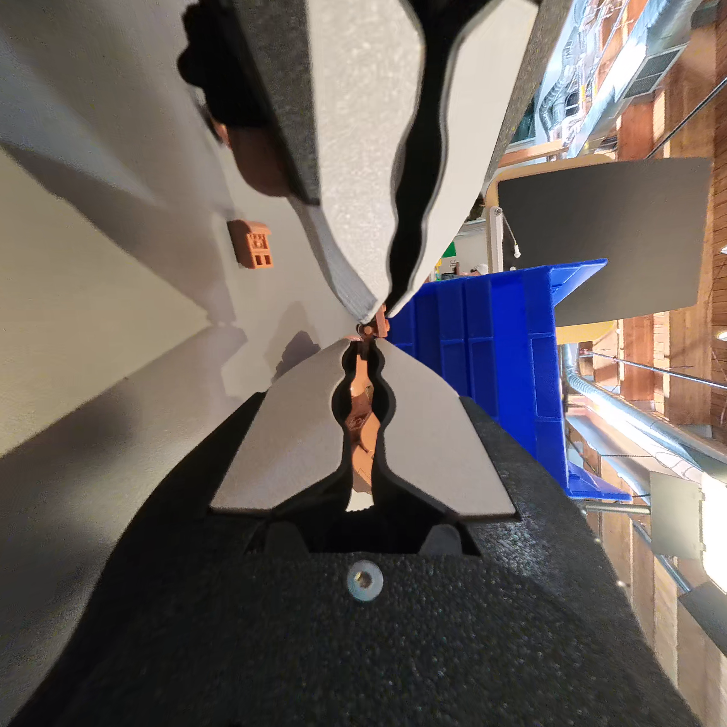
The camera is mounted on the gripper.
the surface at (526, 439) distance from viewpoint: 28.0 centimeters
depth diff the surface at (613, 435) - the surface at (702, 118): 145.5 centimeters
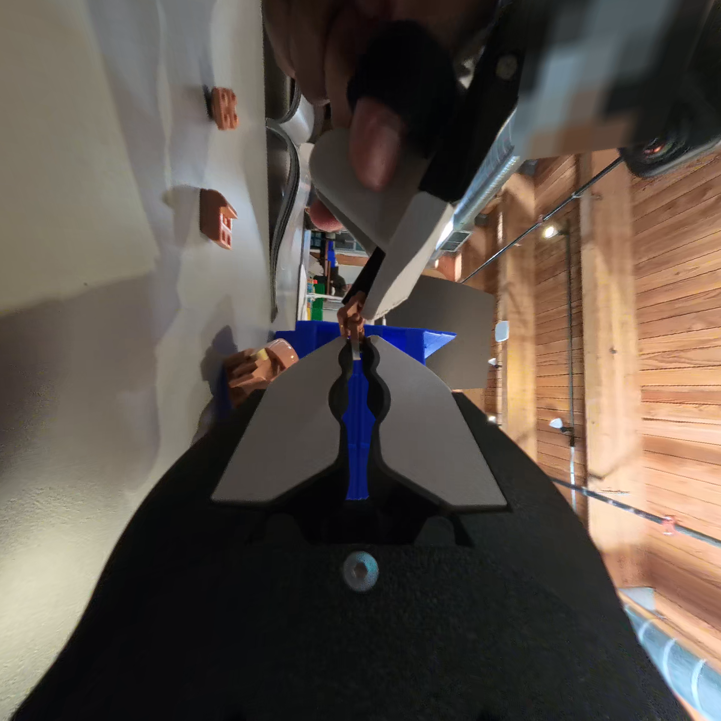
the surface at (476, 100) distance from viewpoint: 9.4 centimeters
depth diff the surface at (661, 596) - the surface at (180, 342): 210.8 centimeters
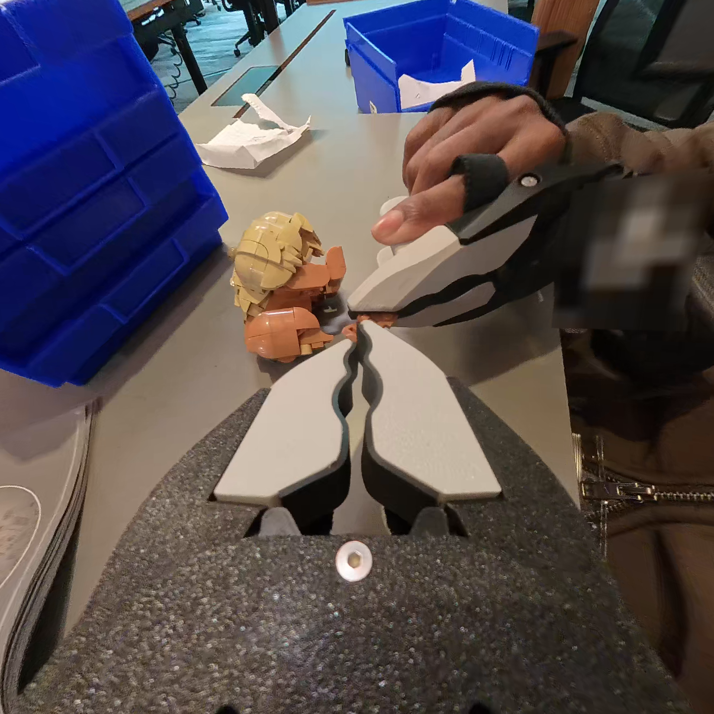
the surface at (542, 76) distance from viewpoint: 112.4 centimeters
depth diff the surface at (186, 434) - the surface at (410, 407): 12.4 centimeters
